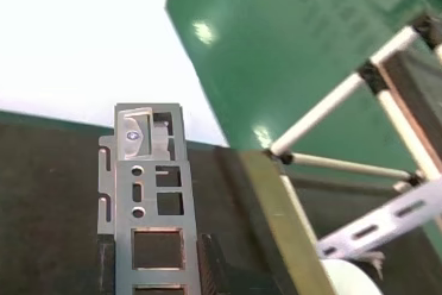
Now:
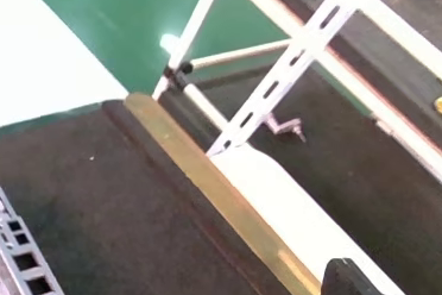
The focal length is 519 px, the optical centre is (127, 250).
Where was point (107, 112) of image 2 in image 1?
[219, 159]
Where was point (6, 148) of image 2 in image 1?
[84, 151]
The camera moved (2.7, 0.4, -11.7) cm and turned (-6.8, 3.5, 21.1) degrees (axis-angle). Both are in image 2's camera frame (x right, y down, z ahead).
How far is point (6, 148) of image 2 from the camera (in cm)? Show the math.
Match in image 1: (84, 151)
Lens distortion: small
Corrected for the turn = (84, 151) rotated by (6.8, -3.5, -21.1) degrees = (5, 115)
Disparity in y = 115 − 148 = -33 px
Pixels from centre = 115 − 250 = -135 px
Depth = (focal length × move down − pixels from centre × move ahead) / disparity = (519 × 0.4 − (-135) × (-11.7)) / (-33) = (207.6 − 1579.5) / (-33) = -1371.9 / (-33) = 41.6 cm
